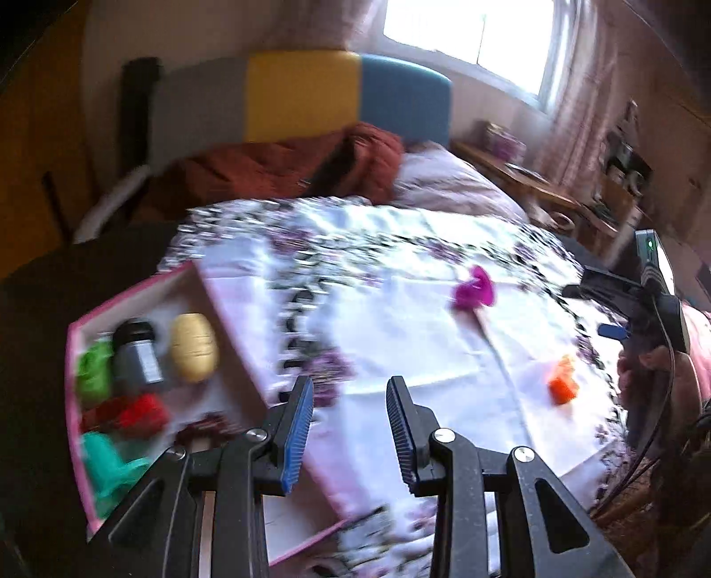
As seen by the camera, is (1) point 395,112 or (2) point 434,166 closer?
(2) point 434,166

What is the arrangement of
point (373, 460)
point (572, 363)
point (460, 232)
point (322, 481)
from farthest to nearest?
point (460, 232) > point (572, 363) > point (373, 460) > point (322, 481)

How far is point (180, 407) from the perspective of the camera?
0.629 feet

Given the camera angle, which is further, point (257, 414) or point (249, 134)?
point (249, 134)

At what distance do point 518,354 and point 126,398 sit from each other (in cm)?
40.9

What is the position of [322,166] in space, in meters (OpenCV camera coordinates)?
(-0.067, -0.364, 0.620)

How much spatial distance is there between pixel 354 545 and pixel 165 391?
201mm

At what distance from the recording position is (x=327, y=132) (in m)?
0.771

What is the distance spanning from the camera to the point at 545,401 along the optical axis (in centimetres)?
23.8

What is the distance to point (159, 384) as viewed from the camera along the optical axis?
0.173m

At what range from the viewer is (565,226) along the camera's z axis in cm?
90.3

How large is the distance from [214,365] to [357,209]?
35.5 cm

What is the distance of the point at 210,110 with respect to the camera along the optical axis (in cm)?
63.7

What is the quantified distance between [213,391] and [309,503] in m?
0.122

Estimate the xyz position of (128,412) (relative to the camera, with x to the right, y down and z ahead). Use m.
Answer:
(-0.172, 0.079, 0.149)

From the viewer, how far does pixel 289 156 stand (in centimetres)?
65.1

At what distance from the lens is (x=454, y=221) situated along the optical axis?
1.576ft

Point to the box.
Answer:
(73, 378)
